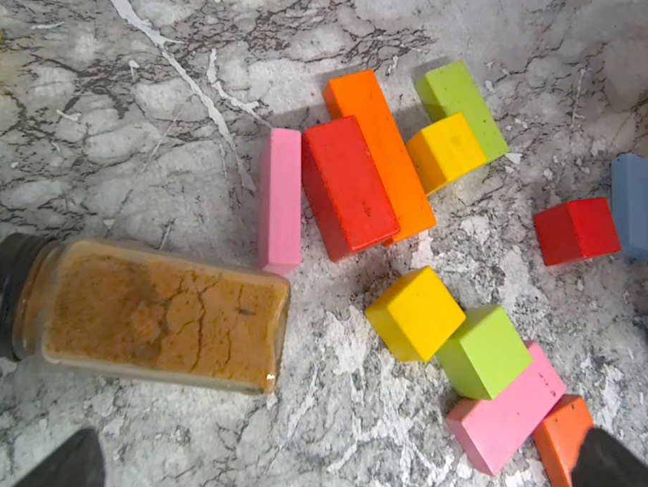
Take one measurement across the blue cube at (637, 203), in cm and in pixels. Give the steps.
Actual span: about 6.2 cm
Opposite edges: (635, 155), (640, 259)
Span in pixels = sqrt((640 - 635)^2 + (259 - 155)^2) = 104 px
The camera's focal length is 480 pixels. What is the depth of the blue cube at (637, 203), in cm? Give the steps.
Distance from the camera = focal length * actual span / span in pixels = 480 * 6.2 / 104 = 28.6 cm
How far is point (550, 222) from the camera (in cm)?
27.1
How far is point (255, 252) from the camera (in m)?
0.227
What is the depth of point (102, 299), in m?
0.165
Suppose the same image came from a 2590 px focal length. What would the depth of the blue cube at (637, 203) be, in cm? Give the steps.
Distance from the camera = focal length * actual span / span in pixels = 2590 * 6.2 / 104 = 154.4 cm
